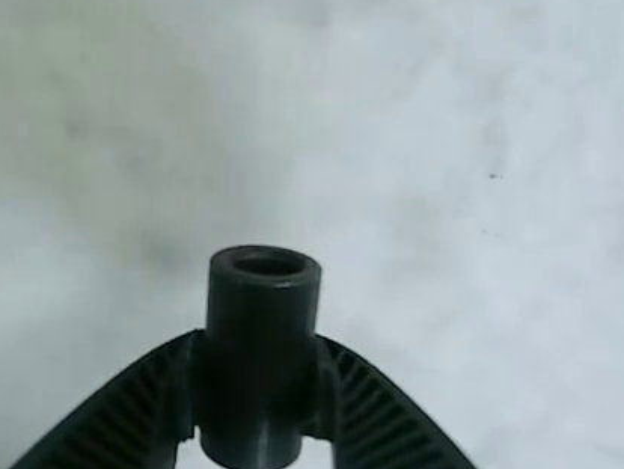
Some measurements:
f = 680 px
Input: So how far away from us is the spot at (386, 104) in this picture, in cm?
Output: Close to 14.1 centimetres.
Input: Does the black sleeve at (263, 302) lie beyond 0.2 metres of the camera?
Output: No
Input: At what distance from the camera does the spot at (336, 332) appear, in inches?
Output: Maybe 6.0 inches.
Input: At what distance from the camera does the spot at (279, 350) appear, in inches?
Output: It's about 4.5 inches away.
